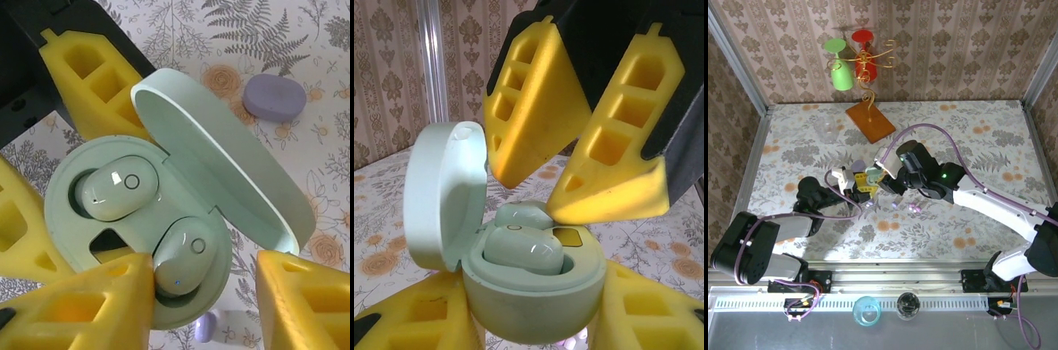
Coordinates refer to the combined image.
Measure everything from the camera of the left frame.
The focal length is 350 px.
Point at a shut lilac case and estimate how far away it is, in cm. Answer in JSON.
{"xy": [275, 95], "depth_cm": 33.0}
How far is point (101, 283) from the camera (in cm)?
7.3
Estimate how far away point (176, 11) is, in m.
0.396
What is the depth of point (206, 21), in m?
0.393
